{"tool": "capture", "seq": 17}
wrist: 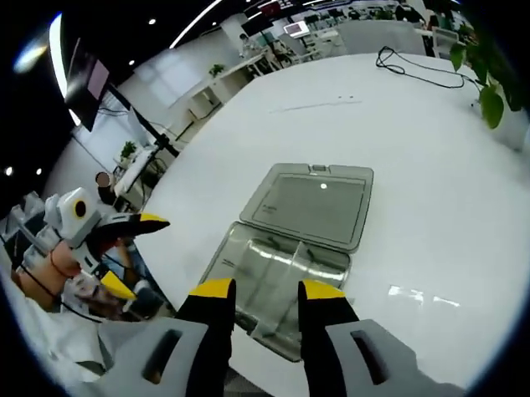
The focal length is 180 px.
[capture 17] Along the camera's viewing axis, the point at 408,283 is 126 millimetres out.
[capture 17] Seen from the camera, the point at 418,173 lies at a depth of 184 millimetres.
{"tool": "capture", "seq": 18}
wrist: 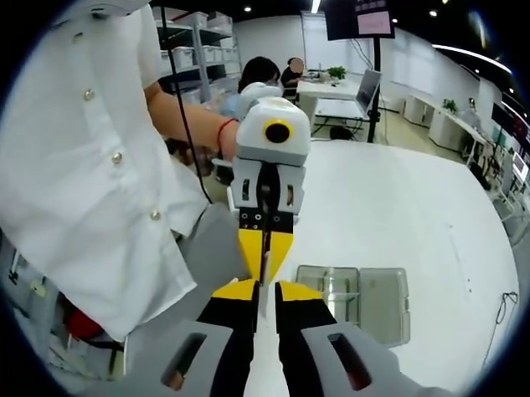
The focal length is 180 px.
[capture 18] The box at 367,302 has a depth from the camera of 238 millimetres.
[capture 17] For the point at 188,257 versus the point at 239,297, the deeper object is the point at 188,257.
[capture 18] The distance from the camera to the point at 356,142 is 710 millimetres.
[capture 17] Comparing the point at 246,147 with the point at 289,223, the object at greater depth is the point at 246,147.
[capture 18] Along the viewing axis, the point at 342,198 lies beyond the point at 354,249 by 120 millimetres.
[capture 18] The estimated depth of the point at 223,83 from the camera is 2202 millimetres.
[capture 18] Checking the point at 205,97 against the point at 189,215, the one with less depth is the point at 189,215.
